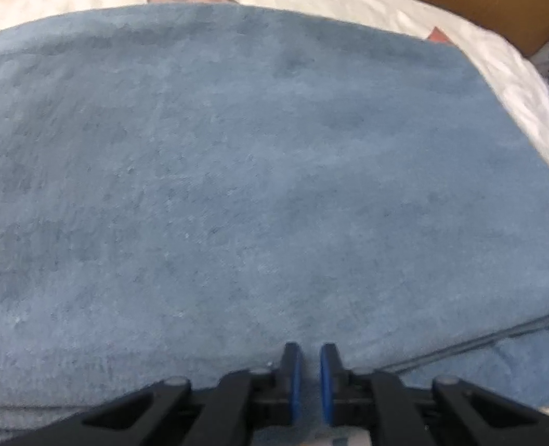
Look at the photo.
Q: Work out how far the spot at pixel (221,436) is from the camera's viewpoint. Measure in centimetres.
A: 6.5
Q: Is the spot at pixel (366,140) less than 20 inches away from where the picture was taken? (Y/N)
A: Y
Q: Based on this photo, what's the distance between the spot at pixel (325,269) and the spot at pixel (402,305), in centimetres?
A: 3.9
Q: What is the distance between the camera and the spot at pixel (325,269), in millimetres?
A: 163
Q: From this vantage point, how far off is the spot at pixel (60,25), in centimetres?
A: 16.9
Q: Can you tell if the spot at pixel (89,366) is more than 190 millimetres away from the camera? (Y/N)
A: N
